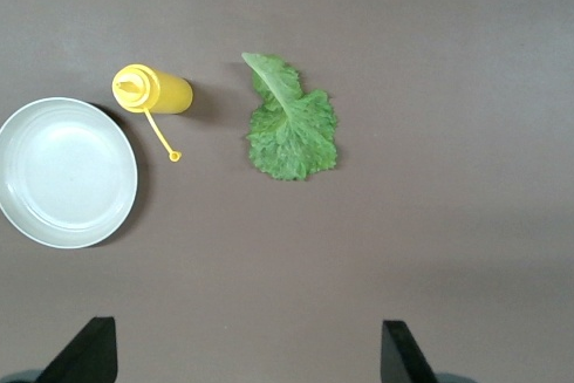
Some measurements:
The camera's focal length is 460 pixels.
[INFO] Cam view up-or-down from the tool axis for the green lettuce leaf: Up
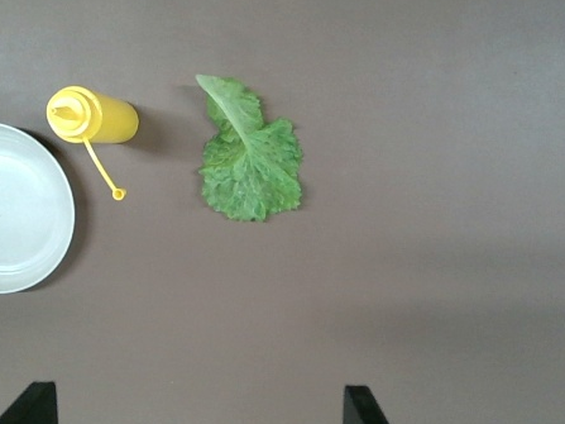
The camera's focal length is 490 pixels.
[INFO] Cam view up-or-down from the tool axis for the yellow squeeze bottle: Up
